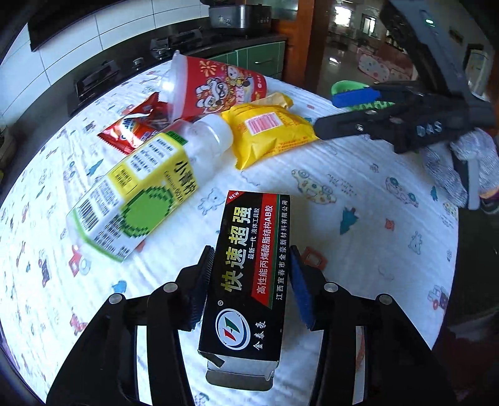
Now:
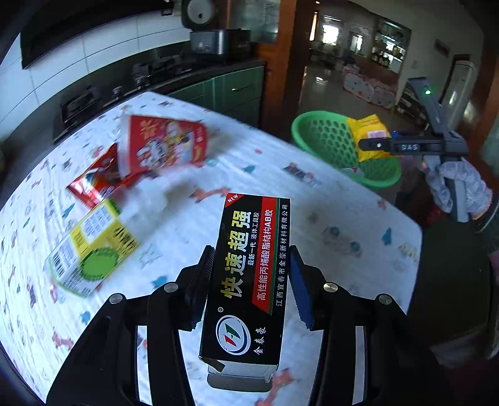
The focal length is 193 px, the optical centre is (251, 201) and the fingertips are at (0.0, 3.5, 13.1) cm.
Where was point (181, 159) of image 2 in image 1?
[240, 103]
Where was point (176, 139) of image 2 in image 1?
[237, 82]
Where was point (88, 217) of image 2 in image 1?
[137, 152]
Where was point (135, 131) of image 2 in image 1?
[193, 69]
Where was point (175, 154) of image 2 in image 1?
[235, 97]
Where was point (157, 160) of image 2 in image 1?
[215, 102]
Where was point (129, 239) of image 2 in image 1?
[189, 180]
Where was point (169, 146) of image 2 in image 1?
[229, 88]
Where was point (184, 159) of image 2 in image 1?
[244, 103]
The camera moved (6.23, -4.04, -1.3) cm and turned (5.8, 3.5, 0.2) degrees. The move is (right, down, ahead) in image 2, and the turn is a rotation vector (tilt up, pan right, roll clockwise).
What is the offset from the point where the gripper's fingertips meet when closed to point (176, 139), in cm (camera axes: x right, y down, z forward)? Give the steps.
In image 1: (237, 82)
Lens distortion: too large to triangulate
Depth by eye ≈ 21.2 cm
Right of the camera ≈ -9.0 cm
Down from the camera ≈ -7.5 cm
From the fingertips = (right, down, depth) − fingertips = (-9.0, -7.5, 21.2) − (0.0, 3.5, 13.1) = (-9.0, -11.0, 8.1) cm
Is that point where the fingertips would close? no
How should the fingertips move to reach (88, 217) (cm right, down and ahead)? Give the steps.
In image 1: (137, 152)
Lens distortion: too large to triangulate
Depth by eye ≈ 13.7 cm
Right of the camera ≈ -15.8 cm
Down from the camera ≈ 1.5 cm
From the fingertips = (right, down, depth) − fingertips = (-15.8, 1.5, 13.7) − (0.0, 3.5, 13.1) = (-15.8, -2.0, 0.6) cm
Is that point where the fingertips would close? no
